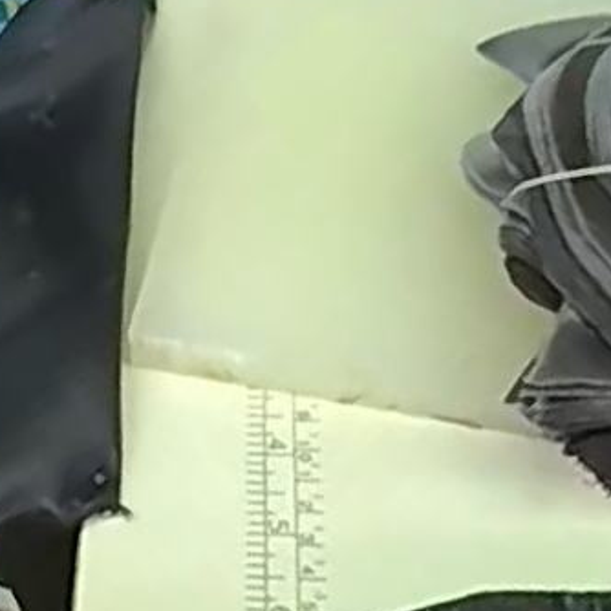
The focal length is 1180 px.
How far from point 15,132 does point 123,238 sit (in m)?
0.05

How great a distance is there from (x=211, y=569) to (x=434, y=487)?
0.07m

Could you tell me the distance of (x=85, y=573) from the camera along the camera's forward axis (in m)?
0.34

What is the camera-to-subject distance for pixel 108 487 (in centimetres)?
35.1

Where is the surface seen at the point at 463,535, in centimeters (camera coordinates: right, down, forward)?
(4.5, 6.5, 35.6)

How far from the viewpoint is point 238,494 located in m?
0.36

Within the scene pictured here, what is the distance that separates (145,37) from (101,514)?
19.5cm

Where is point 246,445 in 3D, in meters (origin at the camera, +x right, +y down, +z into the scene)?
(-0.019, 0.042, 0.367)

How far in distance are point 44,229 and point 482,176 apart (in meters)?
0.14

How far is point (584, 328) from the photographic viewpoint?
342 millimetres

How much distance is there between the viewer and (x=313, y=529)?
1.163 ft

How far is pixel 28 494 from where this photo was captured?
0.34m

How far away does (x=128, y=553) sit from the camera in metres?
0.34

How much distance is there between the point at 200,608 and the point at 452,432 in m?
0.09

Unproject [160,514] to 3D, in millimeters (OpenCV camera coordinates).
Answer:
(-43, 61, 352)

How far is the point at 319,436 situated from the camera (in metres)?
0.37

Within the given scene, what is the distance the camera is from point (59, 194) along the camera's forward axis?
378mm
